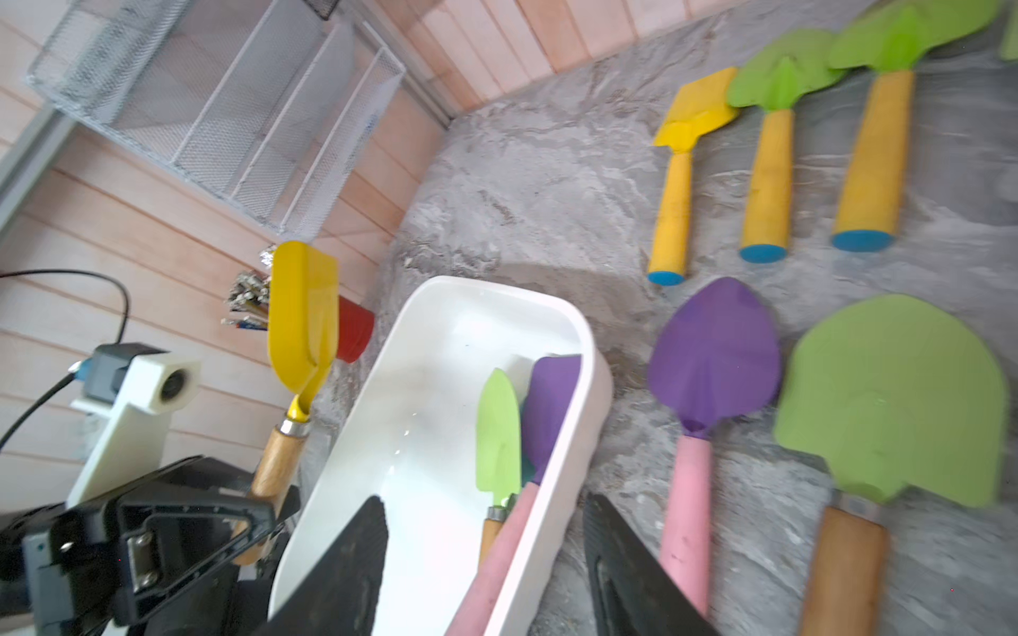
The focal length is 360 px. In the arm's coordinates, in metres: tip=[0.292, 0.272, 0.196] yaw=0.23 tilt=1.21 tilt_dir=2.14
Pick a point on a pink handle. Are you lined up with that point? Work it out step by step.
Pink handle: pixel (684, 557)
Going straight down, the gripper lands at: (680, 553)
Gap right in the picture ≈ 0.001 m
Gap up in the picture ≈ -0.001 m
Picture right, in the arm's axes = (cos(yaw), sin(yaw)) = (cos(0.23), sin(0.23)) = (0.974, 0.228)
Picture up, in the arm's axes = (-sin(yaw), cos(yaw)) = (-0.228, 0.974)
Move = gap right · picture right + gap up · picture up = 0.001 · (0.974, 0.228) + (-0.001) · (-0.228, 0.974) = (0.001, -0.001) m
New position = tip + move = (0.292, 0.272) + (0.001, -0.001) = (0.293, 0.271) m
Length of the move = √(0.001² + (-0.001)²) = 0.001 m
Lined up (within 0.02 m)? 0.001 < 0.02, so yes
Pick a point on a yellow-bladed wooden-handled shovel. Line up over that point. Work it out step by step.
Yellow-bladed wooden-handled shovel: pixel (698, 113)
Going straight down, the gripper lands at: (680, 553)
Gap right in the picture ≈ 0.100 m
Gap up in the picture ≈ 0.283 m
Picture right, in the arm's axes = (cos(yaw), sin(yaw)) = (cos(0.23), sin(0.23)) = (0.974, 0.228)
Picture up, in the arm's axes = (-sin(yaw), cos(yaw)) = (-0.228, 0.974)
Move = gap right · picture right + gap up · picture up = 0.100 · (0.974, 0.228) + 0.283 · (-0.228, 0.974) = (0.033, 0.298) m
New position = tip + move = (0.292, 0.272) + (0.033, 0.298) = (0.325, 0.570) m
Length of the move = √(0.033² + 0.298²) = 0.300 m
Already lined up (within 0.02 m)? 0.300 ≥ 0.02, so no
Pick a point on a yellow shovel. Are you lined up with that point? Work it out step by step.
Yellow shovel: pixel (305, 272)
Going straight down, the gripper lands at: (680, 553)
Gap right in the picture ≈ -0.118 m
Gap up in the picture ≈ 0.127 m
Picture right, in the arm's axes = (cos(yaw), sin(yaw)) = (cos(0.23), sin(0.23)) = (0.974, 0.228)
Picture up, in the arm's axes = (-sin(yaw), cos(yaw)) = (-0.228, 0.974)
Move = gap right · picture right + gap up · picture up = -0.118 · (0.974, 0.228) + 0.127 · (-0.228, 0.974) = (-0.144, 0.097) m
New position = tip + move = (0.292, 0.272) + (-0.144, 0.097) = (0.148, 0.369) m
Length of the move = √((-0.144)² + 0.097²) = 0.174 m
Lined up (within 0.02 m)? 0.174 ≥ 0.02, so no
